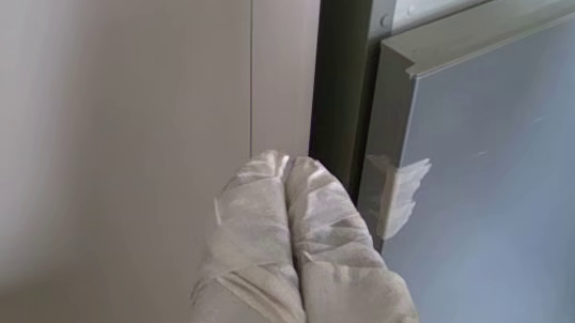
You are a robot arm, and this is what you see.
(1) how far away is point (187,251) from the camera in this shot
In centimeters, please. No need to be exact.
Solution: 63 cm.
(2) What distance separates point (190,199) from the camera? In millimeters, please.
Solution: 592 mm.
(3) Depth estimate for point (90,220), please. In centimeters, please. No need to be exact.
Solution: 53 cm.
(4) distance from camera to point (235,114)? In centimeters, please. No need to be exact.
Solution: 57 cm.
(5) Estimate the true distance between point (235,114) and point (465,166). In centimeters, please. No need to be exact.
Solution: 25 cm.
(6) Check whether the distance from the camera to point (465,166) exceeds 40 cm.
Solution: Yes.
